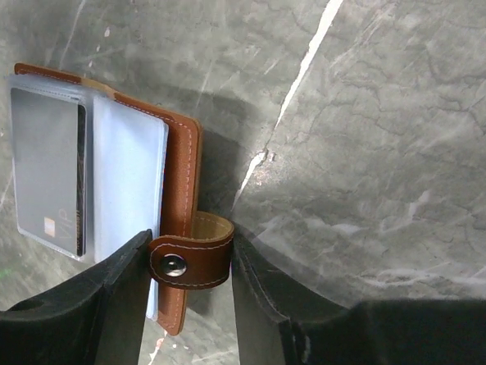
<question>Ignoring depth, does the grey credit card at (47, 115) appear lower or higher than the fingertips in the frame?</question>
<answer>Higher</answer>
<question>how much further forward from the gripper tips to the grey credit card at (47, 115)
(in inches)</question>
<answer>About 2.6in</answer>
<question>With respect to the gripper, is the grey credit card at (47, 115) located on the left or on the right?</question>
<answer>Left</answer>
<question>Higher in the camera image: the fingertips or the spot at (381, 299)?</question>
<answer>The fingertips</answer>
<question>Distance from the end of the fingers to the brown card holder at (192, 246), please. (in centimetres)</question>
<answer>About 1.9cm</answer>
